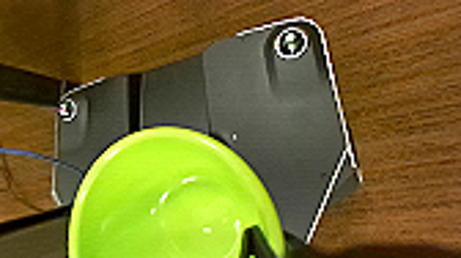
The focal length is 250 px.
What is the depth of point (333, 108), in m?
0.399
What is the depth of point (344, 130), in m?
0.389
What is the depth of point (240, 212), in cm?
14.9
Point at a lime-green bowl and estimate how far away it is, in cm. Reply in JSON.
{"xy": [174, 201], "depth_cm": 16.5}
